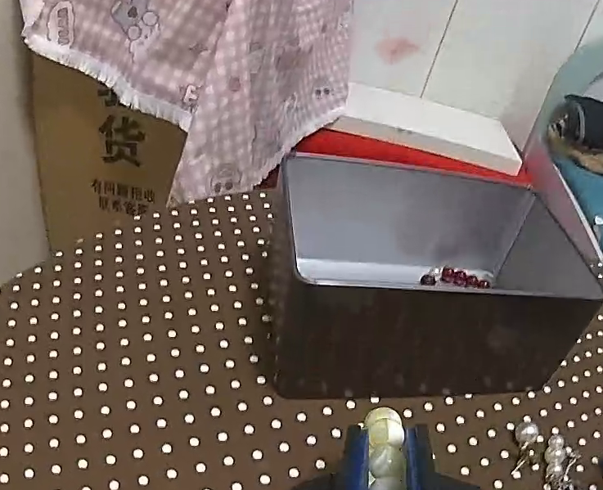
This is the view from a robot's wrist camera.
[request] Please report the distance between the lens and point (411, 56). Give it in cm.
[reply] approx. 148.0 centimetres
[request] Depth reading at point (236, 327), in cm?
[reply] approx. 24.7 centimetres
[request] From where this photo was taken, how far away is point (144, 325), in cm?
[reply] approx. 23.9 centimetres
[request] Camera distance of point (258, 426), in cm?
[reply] approx. 20.3 centimetres
